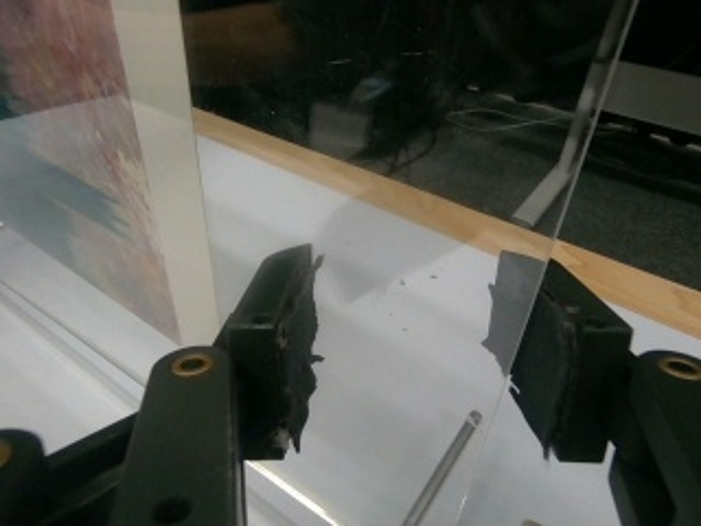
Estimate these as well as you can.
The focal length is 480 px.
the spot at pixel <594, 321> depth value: 2.9 inches
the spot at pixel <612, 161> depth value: 66.6 inches
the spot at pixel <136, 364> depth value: 10.2 inches
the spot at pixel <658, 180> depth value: 63.3 inches
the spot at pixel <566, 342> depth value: 2.9 inches
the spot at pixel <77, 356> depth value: 10.3 inches
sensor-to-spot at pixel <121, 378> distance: 9.9 inches
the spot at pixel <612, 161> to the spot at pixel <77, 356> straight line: 72.7 inches
